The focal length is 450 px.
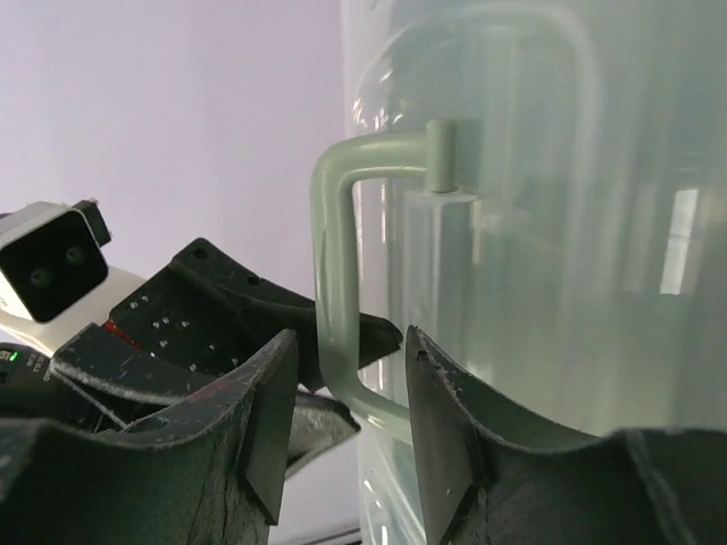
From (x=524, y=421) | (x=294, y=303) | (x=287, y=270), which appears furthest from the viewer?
(x=287, y=270)

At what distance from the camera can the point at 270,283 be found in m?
0.222

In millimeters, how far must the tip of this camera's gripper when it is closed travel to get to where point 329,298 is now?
28

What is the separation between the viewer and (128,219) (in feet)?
1.929

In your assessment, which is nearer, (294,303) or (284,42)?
(294,303)

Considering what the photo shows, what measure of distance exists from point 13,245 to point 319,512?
0.781m

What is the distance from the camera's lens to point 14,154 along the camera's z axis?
1.732ft

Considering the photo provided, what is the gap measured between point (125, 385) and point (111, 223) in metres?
0.492

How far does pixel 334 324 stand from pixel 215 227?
50.0 cm

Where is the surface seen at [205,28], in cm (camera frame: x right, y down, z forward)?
(-20.0, -31.3, 55.7)

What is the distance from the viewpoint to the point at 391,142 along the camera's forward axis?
0.152 meters

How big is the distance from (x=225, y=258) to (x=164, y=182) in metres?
0.423

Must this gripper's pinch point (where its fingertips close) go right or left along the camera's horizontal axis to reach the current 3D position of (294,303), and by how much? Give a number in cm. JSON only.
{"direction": "left", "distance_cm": 2.9}

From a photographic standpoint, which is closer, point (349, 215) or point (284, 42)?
point (349, 215)

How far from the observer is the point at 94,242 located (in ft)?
0.696

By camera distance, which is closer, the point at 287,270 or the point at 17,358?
the point at 17,358

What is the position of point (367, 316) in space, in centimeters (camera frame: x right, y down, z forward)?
(0.2, 1.7, 19.3)

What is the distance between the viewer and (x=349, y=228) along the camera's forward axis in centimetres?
16.9

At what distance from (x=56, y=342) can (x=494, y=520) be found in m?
0.205

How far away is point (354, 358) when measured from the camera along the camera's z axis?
18.1 centimetres

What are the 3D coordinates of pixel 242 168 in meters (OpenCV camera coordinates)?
(-0.168, -0.150, 0.617)

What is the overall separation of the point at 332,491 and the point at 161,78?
2.363ft

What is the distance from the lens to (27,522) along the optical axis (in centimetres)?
3.2

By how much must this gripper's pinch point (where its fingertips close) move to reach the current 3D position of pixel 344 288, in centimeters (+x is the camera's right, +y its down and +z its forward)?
(-0.3, -1.5, 2.3)

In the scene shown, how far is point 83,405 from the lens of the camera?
0.234 m

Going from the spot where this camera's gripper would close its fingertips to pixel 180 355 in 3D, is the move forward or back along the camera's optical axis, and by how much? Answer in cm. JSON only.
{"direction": "forward", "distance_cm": 5.9}

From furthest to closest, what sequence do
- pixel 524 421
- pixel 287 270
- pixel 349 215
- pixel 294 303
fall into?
pixel 287 270, pixel 294 303, pixel 349 215, pixel 524 421
